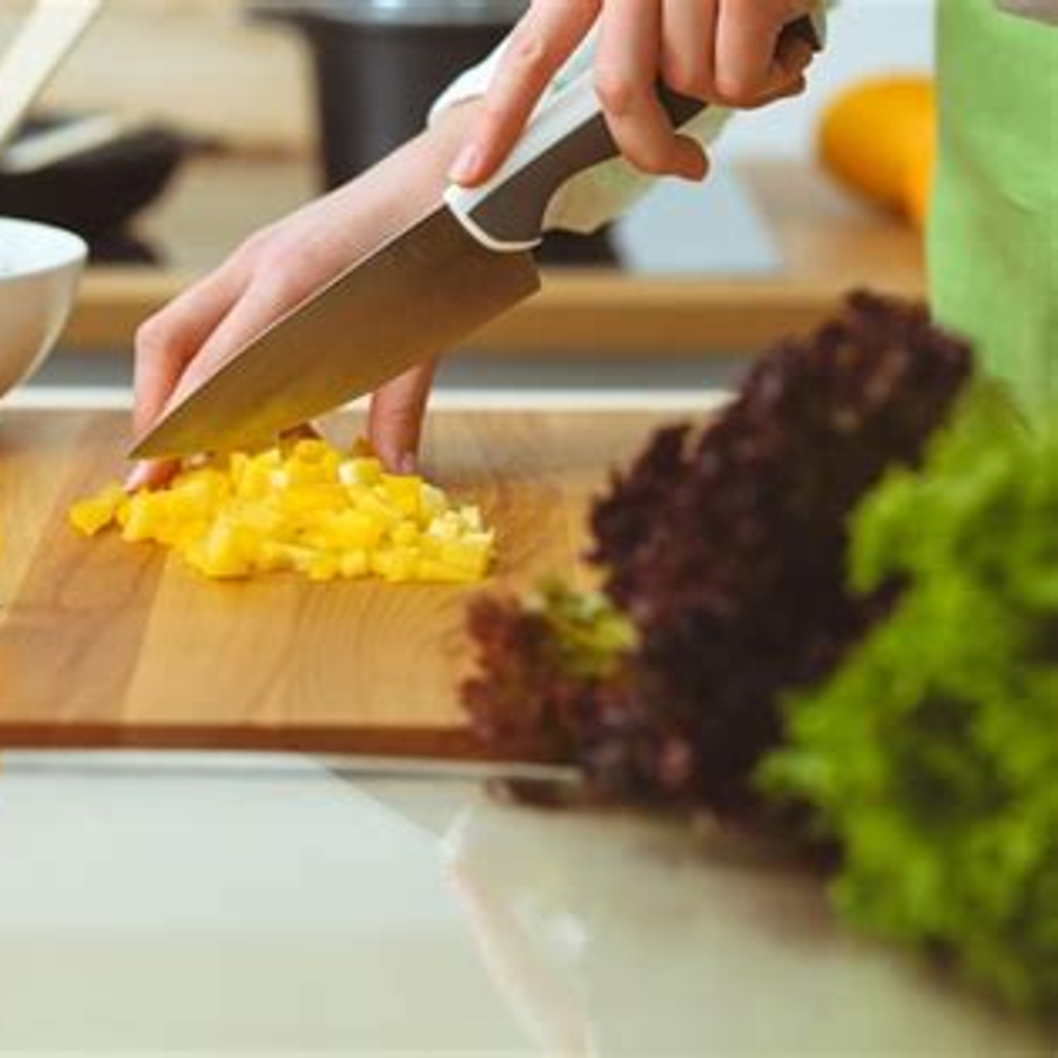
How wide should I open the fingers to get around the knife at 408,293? It's about 0.04 m across.
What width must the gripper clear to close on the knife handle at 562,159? Close to 0.03 m.
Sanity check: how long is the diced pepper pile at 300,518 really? close to 0.15 m
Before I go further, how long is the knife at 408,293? 0.29 m end to end.
